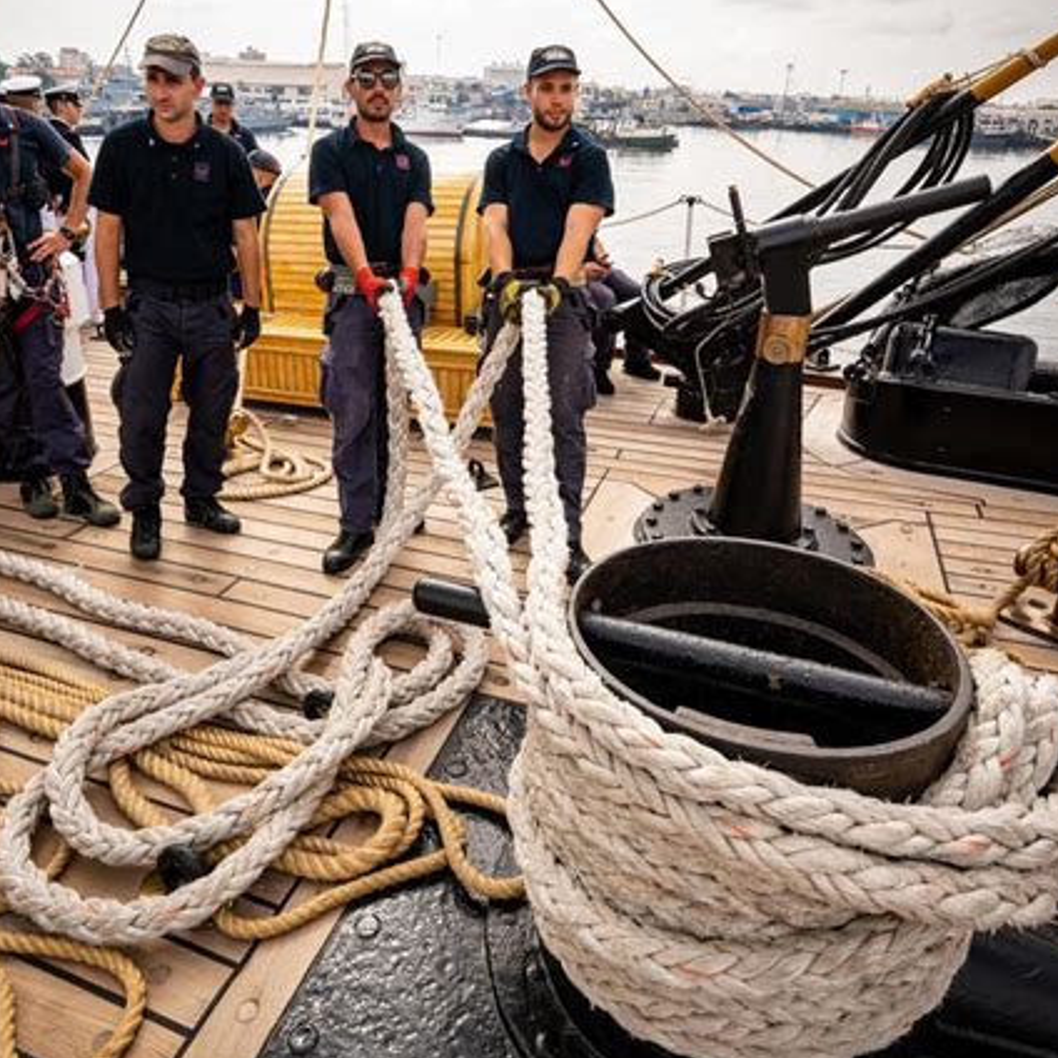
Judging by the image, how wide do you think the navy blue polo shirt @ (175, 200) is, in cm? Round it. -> It's about 51 centimetres across.
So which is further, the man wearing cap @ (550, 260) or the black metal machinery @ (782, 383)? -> The man wearing cap lies farther out.
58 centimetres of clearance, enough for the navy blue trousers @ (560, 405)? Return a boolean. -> true
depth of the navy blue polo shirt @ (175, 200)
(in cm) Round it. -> Roughly 326 centimetres.
